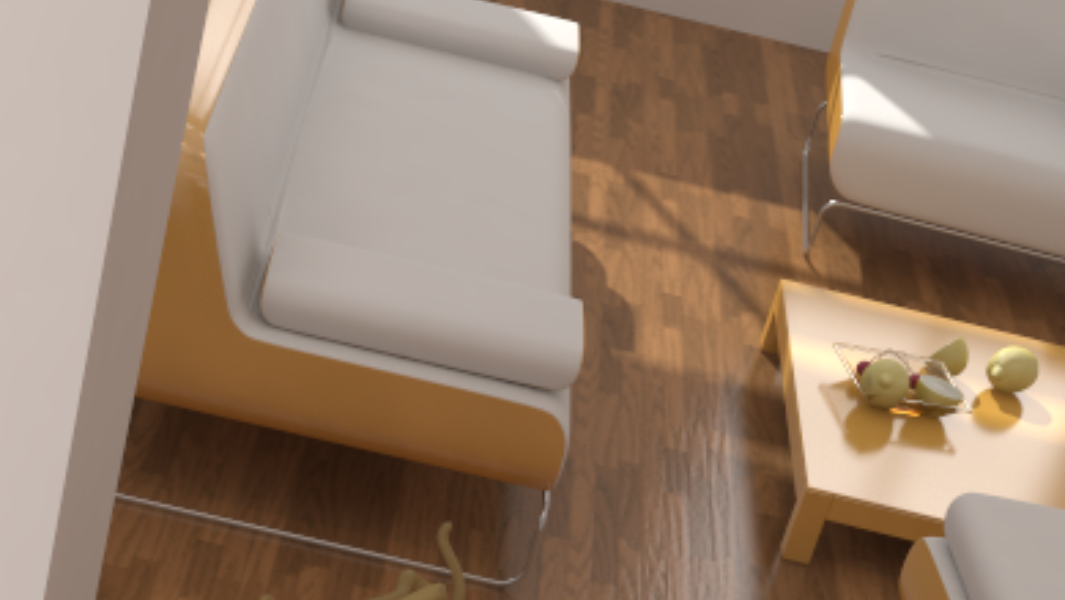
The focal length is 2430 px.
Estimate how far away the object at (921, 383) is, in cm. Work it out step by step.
Opposite edges: (839, 361), (966, 357)
Real span ≈ 24.7 cm
Span in pixels = √((966 − 839)² + (361 − 357)²) = 127 px
Depth = focal length × real span / span in pixels = 2430 × 24.7 / 127 = 472.6 cm
